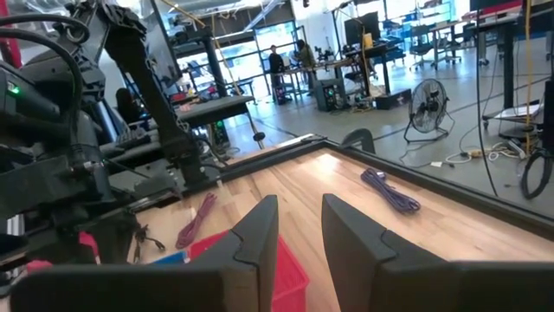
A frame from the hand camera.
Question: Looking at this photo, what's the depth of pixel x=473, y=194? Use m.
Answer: The distance between the lens and pixel x=473, y=194 is 0.397 m.

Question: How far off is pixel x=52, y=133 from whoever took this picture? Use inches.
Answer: Pixel x=52, y=133 sits 10.1 in from the camera.

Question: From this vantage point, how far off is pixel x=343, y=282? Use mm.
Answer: From the viewpoint of this photo, pixel x=343, y=282 is 82 mm away.

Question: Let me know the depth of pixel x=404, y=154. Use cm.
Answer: Pixel x=404, y=154 has a depth from the camera of 267.1 cm.

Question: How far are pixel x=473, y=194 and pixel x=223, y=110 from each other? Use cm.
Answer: The direct distance between pixel x=473, y=194 and pixel x=223, y=110 works out to 101.8 cm.

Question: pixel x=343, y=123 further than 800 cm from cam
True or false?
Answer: False

